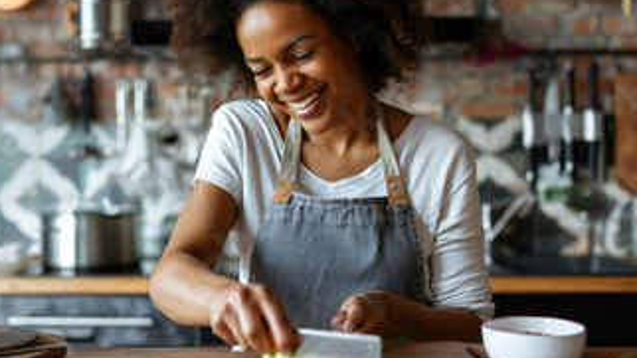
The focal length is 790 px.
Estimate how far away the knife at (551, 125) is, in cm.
295.3
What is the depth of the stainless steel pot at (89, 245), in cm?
264.1
